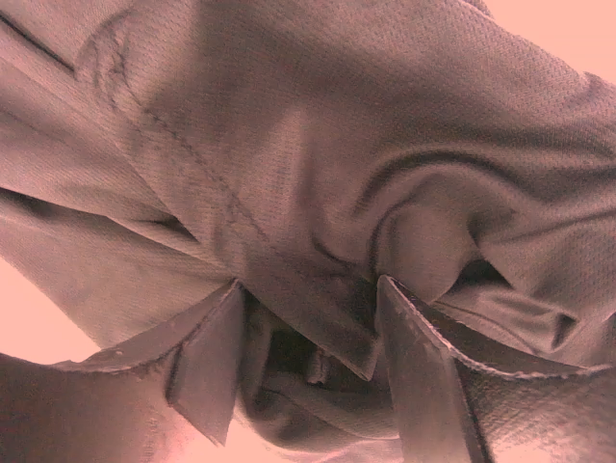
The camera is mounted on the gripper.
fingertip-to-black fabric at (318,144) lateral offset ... 0.2 centimetres to the right
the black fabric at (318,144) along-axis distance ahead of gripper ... 1.5 centimetres
